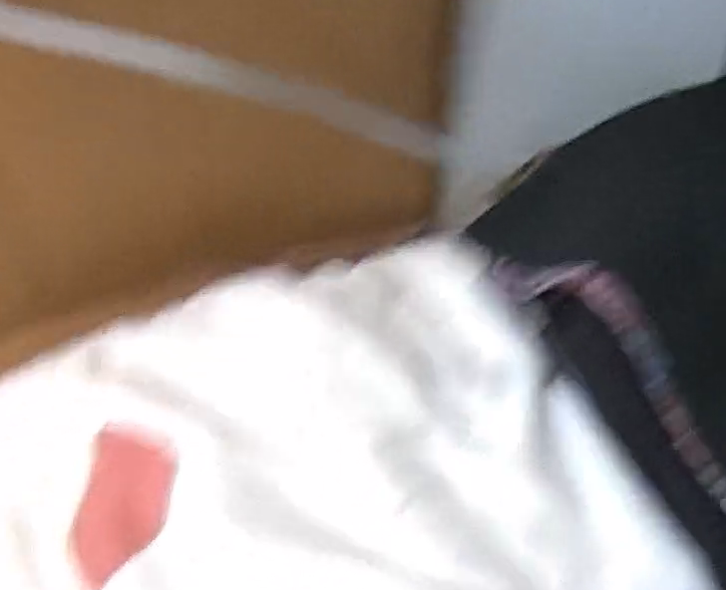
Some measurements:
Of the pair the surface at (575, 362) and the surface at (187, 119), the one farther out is the surface at (187, 119).
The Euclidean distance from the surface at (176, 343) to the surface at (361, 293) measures 9.1 centimeters.
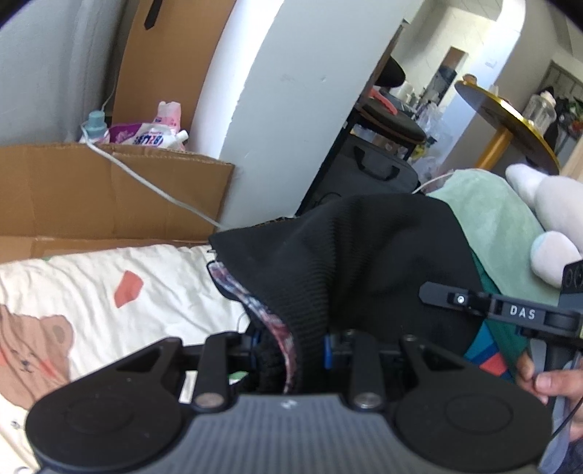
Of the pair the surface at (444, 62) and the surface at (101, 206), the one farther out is the surface at (444, 62).
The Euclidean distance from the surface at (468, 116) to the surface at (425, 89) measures 120.8 centimeters.
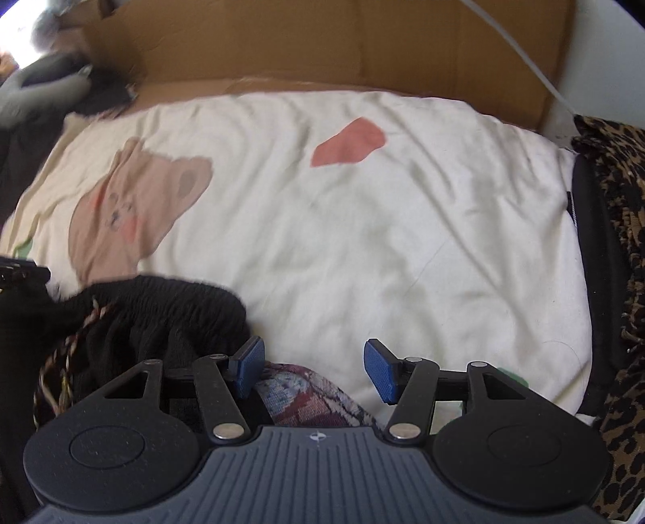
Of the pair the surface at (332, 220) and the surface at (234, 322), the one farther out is the surface at (332, 220).
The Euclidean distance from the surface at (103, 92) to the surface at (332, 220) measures 63.1 centimeters.
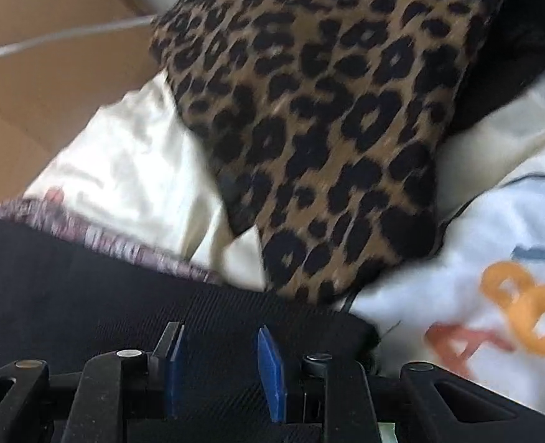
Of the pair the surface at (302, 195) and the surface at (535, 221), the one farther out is the surface at (302, 195).
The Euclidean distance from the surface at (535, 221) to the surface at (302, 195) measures 11.4 centimeters.
